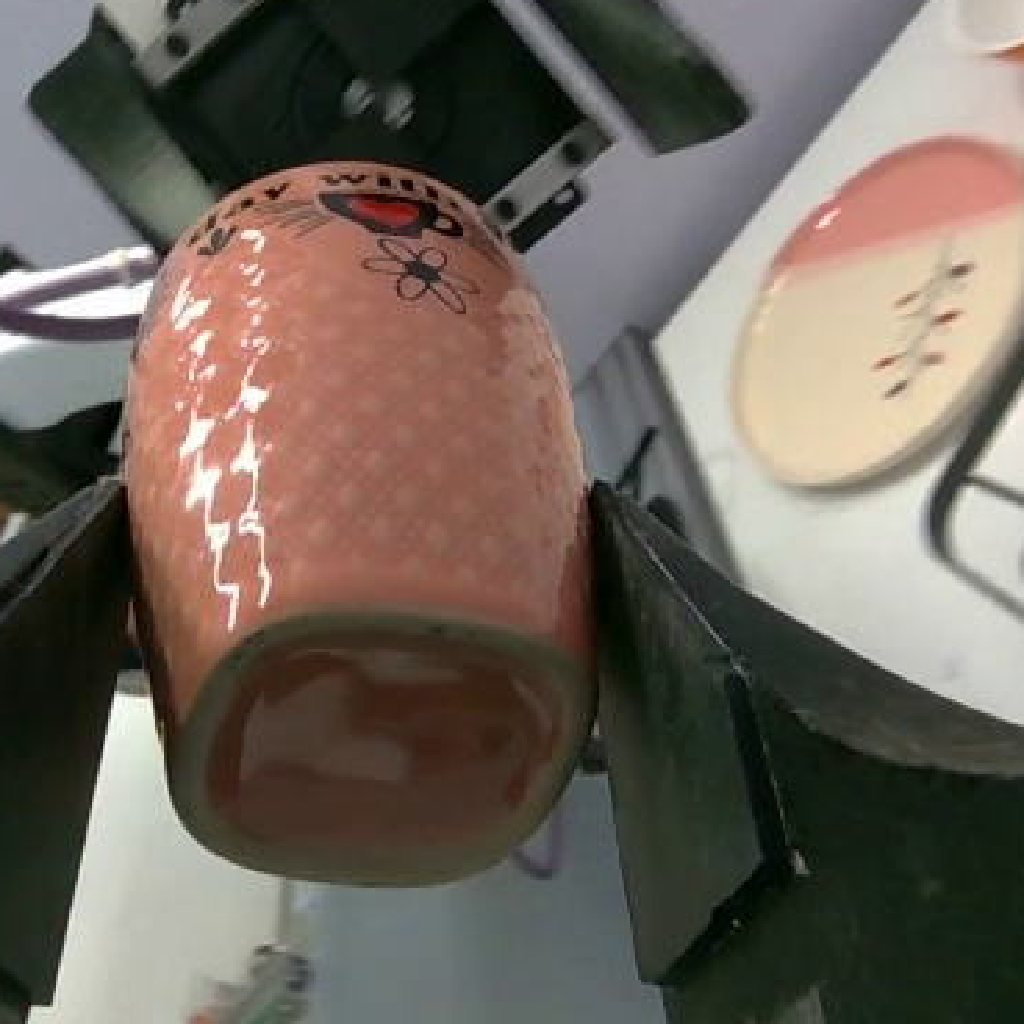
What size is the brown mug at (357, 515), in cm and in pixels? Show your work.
Physical span: about 9.8 cm
Endpoints: (335, 164), (381, 884)
Span in pixels = sqrt((381 - 335)^2 + (884 - 164)^2) = 721 px
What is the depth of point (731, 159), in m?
0.787
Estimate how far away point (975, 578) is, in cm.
45.9
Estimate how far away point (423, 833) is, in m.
0.126
